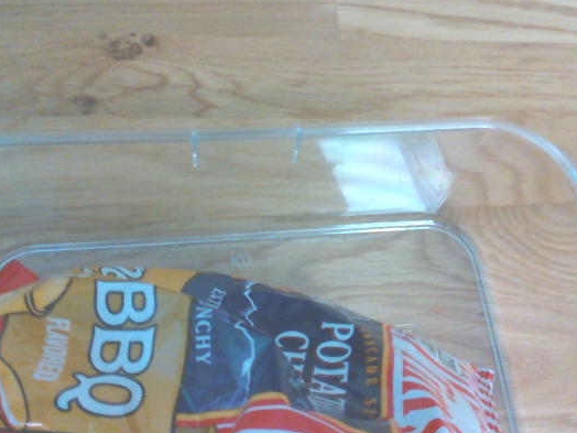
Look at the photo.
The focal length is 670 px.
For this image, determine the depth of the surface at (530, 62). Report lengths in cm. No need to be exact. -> 39
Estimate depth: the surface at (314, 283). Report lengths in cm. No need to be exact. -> 32
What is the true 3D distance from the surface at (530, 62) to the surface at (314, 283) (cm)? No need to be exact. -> 19
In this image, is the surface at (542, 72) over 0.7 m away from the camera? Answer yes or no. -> no
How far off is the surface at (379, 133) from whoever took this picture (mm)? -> 271
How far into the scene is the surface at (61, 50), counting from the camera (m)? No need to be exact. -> 0.35
